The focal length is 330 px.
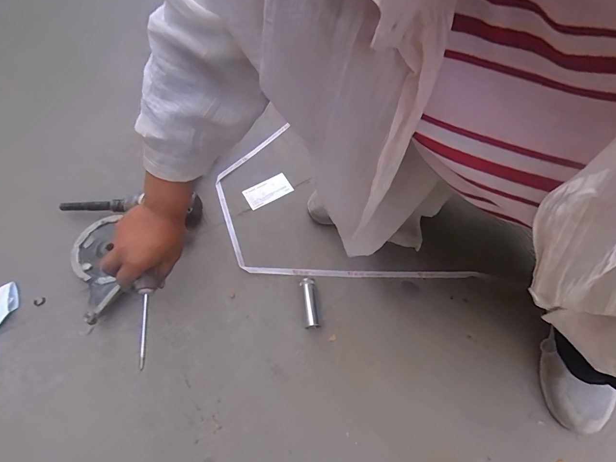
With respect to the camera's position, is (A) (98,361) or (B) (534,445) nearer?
(B) (534,445)

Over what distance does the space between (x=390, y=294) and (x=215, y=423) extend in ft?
1.077

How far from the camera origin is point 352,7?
19.7 centimetres

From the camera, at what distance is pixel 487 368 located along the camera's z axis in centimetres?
50.1

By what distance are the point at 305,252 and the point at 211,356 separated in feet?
0.740

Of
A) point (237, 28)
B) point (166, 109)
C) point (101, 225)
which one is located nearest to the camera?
point (237, 28)

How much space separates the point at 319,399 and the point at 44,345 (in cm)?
43.9

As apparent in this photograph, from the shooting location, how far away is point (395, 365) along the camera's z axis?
514 millimetres

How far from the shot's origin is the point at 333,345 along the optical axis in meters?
0.517

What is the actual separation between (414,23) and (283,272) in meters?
0.443

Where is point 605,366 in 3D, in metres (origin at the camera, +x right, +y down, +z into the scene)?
(0.294, 0.134, 0.317)

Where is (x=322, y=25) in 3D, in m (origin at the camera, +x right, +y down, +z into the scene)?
(0.009, -0.129, 0.210)

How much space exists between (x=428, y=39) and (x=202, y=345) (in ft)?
1.640

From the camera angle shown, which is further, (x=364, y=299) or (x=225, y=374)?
(x=364, y=299)

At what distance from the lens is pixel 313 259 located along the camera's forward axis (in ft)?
1.898

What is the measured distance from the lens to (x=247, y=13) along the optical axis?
23.7 centimetres

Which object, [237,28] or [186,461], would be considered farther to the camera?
[186,461]

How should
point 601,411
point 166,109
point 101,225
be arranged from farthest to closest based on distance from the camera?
point 101,225, point 601,411, point 166,109

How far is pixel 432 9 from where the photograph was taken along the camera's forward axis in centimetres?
17.6

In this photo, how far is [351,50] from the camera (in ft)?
0.690

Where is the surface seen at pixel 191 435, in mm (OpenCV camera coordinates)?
(-163, 287, 464)

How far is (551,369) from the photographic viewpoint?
472 millimetres

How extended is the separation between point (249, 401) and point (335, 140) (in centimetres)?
40.1
